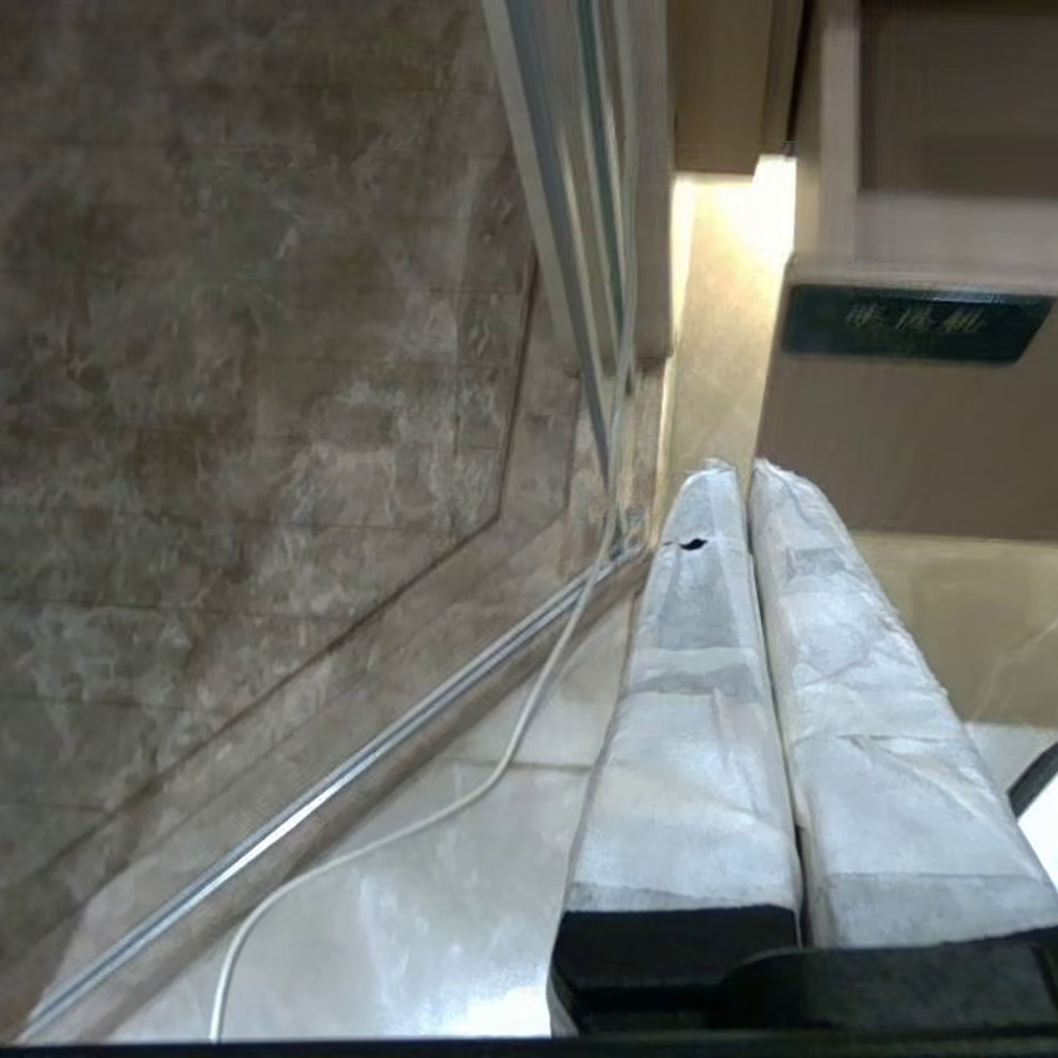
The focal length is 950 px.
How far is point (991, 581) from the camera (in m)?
0.674
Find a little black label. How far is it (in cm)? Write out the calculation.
Pixel: (916, 324)
Edge pixels: (784, 318), (1039, 331)
Apparent size = √((1039 − 784)² + (331 − 318)²) = 255 px
Physical size ≈ 9.2 cm
Distance from the camera = focal length × physical size / apparent size = 950 × 9.2 / 255 = 34.3 cm
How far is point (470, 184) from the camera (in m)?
0.800
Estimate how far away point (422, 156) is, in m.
0.810
